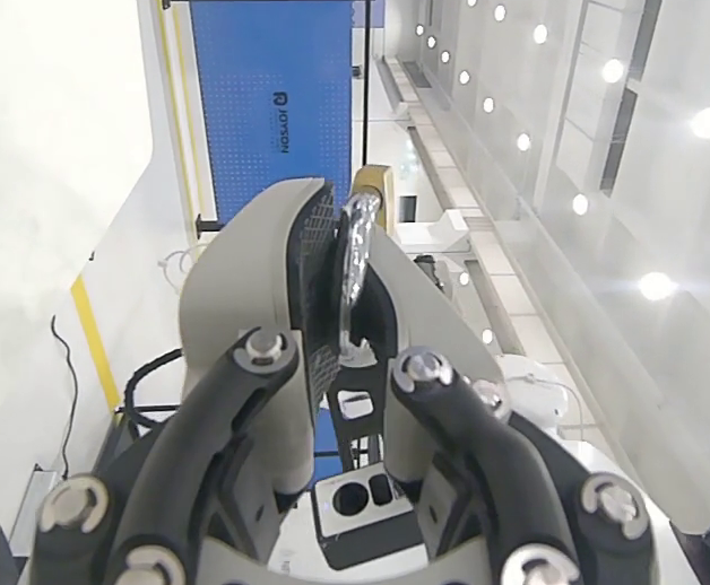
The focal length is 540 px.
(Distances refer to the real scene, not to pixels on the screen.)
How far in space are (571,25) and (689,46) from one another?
1.56 meters

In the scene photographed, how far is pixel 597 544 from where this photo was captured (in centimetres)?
7.3

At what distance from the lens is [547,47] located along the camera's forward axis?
19.840ft

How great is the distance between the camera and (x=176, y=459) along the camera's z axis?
3.10 inches

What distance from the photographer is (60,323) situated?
1.85m

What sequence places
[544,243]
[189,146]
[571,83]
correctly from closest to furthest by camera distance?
[189,146], [571,83], [544,243]

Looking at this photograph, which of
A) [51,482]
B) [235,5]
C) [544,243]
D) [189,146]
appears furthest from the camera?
[544,243]

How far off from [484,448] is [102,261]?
2356 mm

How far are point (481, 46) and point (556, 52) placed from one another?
5.479 ft

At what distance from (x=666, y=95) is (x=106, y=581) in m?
5.66

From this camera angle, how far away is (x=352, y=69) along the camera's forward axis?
3063mm

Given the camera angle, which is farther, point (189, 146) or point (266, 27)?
point (189, 146)

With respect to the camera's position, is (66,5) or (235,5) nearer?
(66,5)

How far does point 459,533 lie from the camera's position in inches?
3.43

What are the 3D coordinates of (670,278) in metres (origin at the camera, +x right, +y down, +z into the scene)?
(2.932, -0.125, 4.942)

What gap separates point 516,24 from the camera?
6483 millimetres

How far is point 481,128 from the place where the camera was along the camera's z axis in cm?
741.5

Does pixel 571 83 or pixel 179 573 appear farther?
pixel 571 83

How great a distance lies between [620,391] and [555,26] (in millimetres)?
4115

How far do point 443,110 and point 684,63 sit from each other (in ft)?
12.53

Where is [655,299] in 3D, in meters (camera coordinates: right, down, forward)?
(2.887, 0.075, 5.152)

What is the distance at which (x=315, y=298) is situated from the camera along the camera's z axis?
4.46 inches

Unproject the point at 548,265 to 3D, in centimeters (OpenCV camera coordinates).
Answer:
(231.6, -31.8, 642.5)
